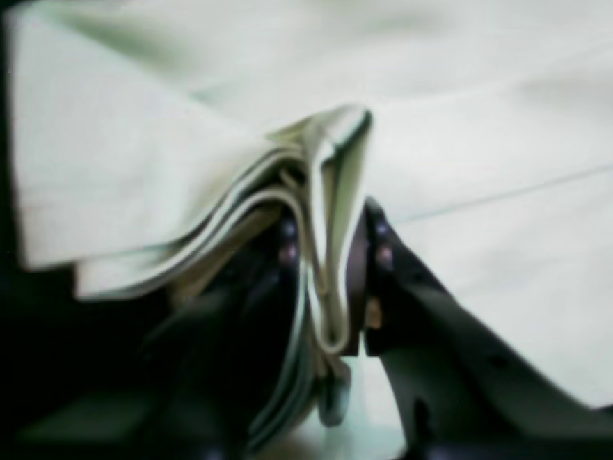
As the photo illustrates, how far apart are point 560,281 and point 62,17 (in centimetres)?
20.1

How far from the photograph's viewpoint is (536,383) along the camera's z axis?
0.057m

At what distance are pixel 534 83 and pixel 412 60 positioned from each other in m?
0.045

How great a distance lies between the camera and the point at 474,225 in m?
0.130

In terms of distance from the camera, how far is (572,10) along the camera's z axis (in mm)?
127

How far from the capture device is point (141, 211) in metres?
0.126

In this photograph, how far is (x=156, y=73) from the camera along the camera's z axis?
0.437 feet

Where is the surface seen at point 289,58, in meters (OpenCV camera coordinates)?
(-0.006, -0.059, 0.132)

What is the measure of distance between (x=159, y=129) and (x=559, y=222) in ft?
0.471

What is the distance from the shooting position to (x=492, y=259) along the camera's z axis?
130 mm

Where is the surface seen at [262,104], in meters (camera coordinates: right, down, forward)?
(-0.015, -0.044, 0.133)

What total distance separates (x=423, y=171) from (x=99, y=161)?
10.9 cm

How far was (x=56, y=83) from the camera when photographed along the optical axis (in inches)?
5.17

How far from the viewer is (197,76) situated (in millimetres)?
133

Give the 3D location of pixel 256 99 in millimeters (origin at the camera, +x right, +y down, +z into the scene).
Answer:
(-17, -45, 133)

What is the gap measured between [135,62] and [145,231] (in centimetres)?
5.8

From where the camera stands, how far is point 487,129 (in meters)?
0.132

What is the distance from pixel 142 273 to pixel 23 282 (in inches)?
2.30
